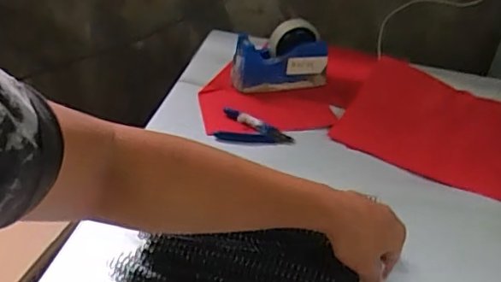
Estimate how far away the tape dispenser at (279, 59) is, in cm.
89.9
